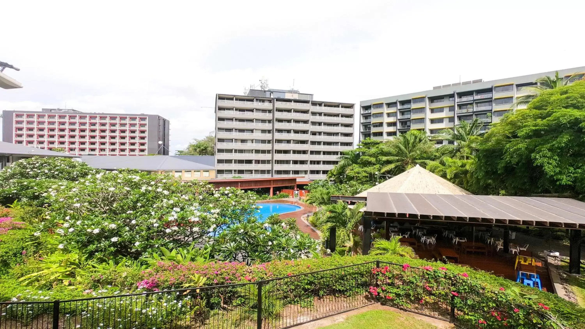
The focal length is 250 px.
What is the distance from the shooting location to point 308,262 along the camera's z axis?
25.0ft

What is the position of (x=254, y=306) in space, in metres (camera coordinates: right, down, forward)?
(-0.96, 3.56, 6.34)

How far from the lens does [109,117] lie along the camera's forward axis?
75500 millimetres

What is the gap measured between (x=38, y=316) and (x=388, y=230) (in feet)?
43.3

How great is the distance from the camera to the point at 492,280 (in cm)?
633

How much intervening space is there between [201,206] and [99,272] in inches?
161

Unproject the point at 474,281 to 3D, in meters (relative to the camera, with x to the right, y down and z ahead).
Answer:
(4.35, 2.81, 6.04)

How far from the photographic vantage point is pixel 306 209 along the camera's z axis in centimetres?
2758

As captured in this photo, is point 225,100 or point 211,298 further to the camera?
point 225,100

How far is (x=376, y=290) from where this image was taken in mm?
7199

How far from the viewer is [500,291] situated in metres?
5.55

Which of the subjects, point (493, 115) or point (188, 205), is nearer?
point (188, 205)

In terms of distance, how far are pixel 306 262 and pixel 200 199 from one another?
6.22m

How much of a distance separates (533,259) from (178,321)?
1194 cm

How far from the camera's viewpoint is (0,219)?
11.5 m

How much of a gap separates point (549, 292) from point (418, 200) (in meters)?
4.67

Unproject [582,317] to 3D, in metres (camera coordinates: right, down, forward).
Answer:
(5.52, 2.92, 4.79)

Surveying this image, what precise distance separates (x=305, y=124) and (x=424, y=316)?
1790 inches

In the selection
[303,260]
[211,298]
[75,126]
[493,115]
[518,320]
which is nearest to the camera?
[518,320]

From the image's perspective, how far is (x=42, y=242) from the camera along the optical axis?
31.2 ft

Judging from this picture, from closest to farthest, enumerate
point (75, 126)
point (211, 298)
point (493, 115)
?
point (211, 298) < point (493, 115) < point (75, 126)

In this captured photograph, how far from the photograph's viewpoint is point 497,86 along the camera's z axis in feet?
149

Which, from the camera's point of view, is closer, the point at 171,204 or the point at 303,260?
the point at 303,260
